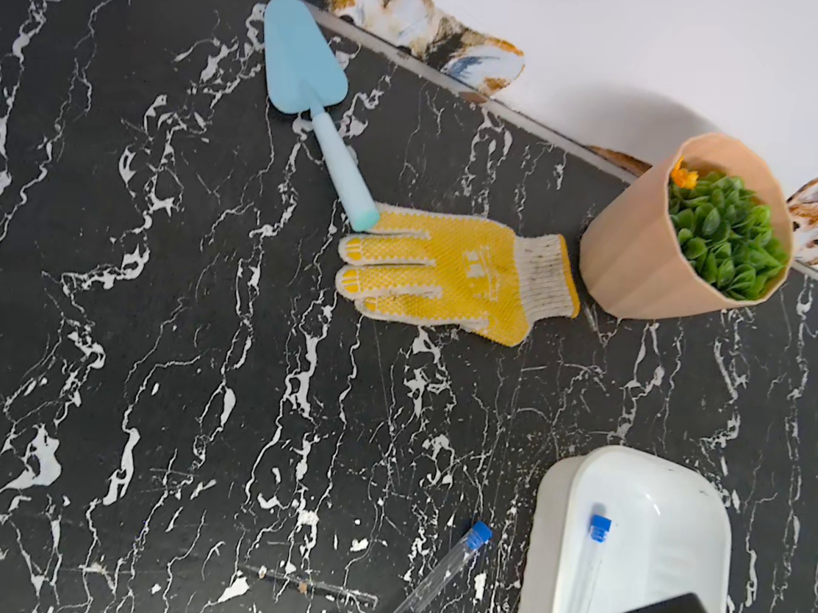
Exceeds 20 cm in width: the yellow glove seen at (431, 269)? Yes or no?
No.

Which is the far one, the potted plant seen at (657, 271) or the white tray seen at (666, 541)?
The white tray.

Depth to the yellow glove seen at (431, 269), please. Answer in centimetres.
43.2 cm.

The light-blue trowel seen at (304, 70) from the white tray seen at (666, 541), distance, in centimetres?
51.8 cm.

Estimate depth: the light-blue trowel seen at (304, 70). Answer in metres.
0.425 m.

